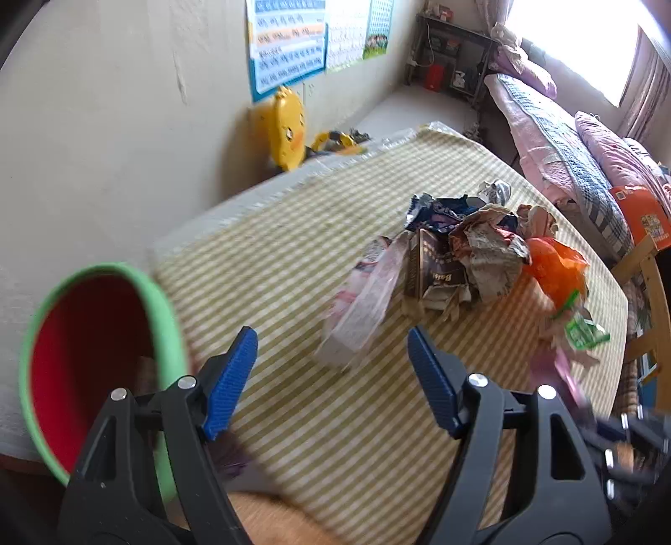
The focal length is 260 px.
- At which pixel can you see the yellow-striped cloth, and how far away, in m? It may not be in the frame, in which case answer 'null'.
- [336, 419], 0.159m
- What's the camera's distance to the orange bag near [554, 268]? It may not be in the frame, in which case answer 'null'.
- It's 0.176m away.
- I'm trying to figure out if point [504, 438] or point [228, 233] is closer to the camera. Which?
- Point [504, 438] is in front.
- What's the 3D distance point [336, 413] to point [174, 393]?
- 0.131m or so.
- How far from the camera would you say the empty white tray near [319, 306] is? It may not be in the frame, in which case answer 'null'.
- null
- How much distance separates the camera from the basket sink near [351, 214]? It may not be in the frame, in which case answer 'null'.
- null
